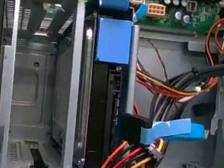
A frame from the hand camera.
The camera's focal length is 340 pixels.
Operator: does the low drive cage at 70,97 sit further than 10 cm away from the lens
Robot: Yes.
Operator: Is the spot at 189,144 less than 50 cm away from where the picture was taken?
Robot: Yes.
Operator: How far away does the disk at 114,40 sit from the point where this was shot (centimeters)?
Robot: About 20.5 cm.
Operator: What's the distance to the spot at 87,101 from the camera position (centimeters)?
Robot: About 20.5 cm.
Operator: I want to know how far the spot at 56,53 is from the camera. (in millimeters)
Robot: About 348 mm.
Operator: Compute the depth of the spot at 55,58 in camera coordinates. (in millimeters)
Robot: About 349 mm.
